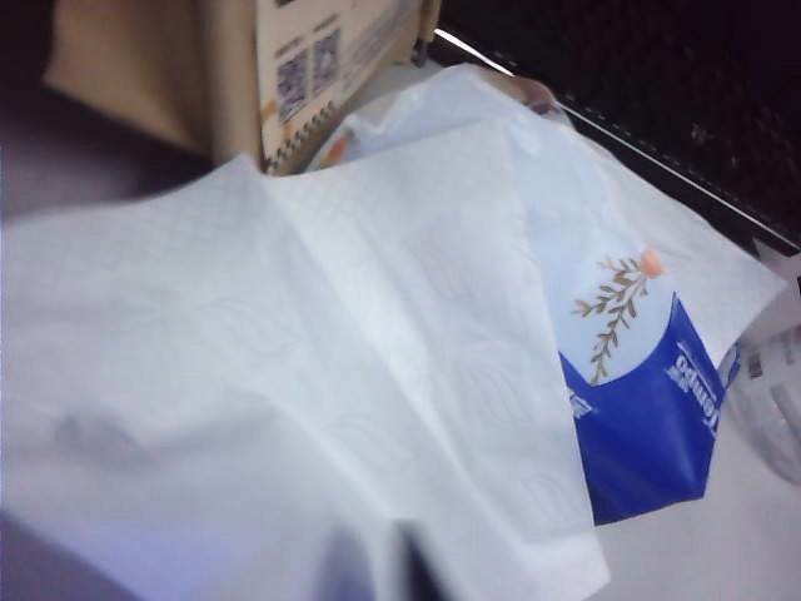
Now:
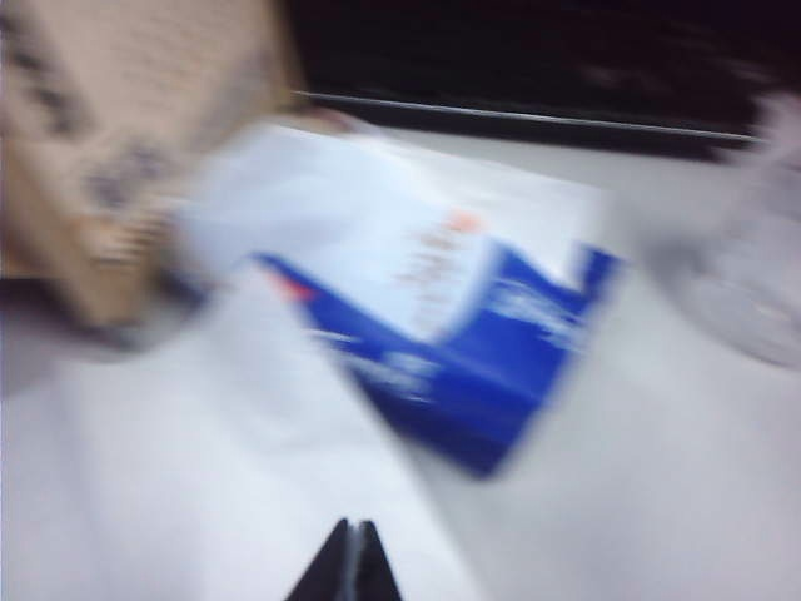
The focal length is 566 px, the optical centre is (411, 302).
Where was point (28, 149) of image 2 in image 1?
[267, 6]
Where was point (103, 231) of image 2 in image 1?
[279, 129]
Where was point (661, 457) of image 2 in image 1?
[699, 542]
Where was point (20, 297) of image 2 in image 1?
[125, 158]
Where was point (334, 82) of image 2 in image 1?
[479, 37]
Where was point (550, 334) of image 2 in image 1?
[709, 421]
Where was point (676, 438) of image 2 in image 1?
[711, 526]
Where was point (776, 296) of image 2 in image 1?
out of view
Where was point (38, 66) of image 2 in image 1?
out of view
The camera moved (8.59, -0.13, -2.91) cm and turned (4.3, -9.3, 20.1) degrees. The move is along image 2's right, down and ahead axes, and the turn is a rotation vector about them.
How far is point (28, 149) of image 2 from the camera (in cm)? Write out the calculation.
Match in image 1: (267, 6)
Lens distortion: small
With the camera's turn undone = (267, 6) rotated by (-4.3, 9.3, -20.1) degrees = (284, 114)
Shift in x = 284 - 28 = 256 px
Pixels from centre = 284 - 411 = -127 px
Depth = (focal length * move right - pixels from centre * move ahead) / shift = (566 * 8.59 - (-127) * (-2.91)) / 256 = (4861.94 - 369.57) / 256 = 4492.37 / 256 = 17.5 cm
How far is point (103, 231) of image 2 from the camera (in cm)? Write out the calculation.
Match in image 1: (279, 129)
Lens distortion: small
With the camera's turn undone = (279, 129) rotated by (-4.3, 9.3, -20.1) degrees = (331, 216)
Shift in x = 331 - 103 = 228 px
Pixels from centre = 331 - 411 = -80 px
Depth = (focal length * move right - pixels from centre * move ahead) / shift = (566 * 8.59 - (-80) * (-2.91)) / 228 = (4861.94 - 232.8) / 228 = 4629.14 / 228 = 20.3 cm
